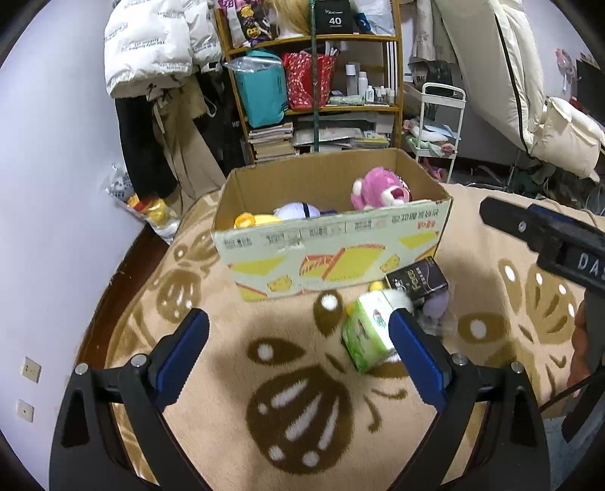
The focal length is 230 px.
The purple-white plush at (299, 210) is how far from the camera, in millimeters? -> 310 mm
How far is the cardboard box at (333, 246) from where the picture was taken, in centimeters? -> 22.2 cm
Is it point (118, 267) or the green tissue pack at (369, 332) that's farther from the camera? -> Point (118, 267)
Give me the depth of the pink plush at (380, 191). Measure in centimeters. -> 23.7 cm
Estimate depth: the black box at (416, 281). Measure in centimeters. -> 23.8 cm
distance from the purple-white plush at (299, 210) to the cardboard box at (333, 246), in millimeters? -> 105 mm
